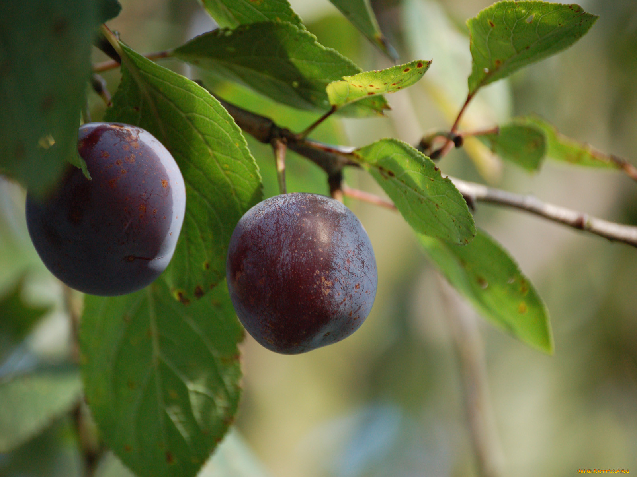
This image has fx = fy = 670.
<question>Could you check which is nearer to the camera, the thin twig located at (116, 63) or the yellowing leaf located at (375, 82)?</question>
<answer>the yellowing leaf</answer>
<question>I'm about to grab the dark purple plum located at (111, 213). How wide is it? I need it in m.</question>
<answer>about 0.033 m</answer>
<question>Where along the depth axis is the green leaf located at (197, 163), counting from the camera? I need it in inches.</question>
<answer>about 5.6 in</answer>
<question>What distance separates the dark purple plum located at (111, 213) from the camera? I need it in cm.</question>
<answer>about 12.7 cm</answer>
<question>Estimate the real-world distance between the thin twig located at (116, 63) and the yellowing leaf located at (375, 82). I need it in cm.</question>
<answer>about 6.3 cm</answer>
